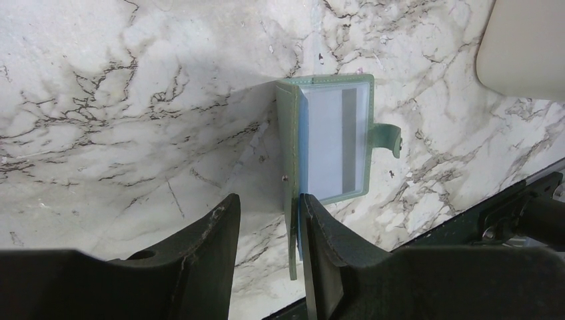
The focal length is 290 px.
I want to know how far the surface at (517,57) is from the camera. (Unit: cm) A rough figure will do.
Approx. 26 cm
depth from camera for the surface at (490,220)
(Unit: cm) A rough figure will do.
Approx. 38 cm
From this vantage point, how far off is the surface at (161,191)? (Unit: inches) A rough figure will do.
Approx. 7 in
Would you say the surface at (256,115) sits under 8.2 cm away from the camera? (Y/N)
N
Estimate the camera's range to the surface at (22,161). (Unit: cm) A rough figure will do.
Approx. 15 cm
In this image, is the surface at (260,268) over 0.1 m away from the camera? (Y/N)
Y
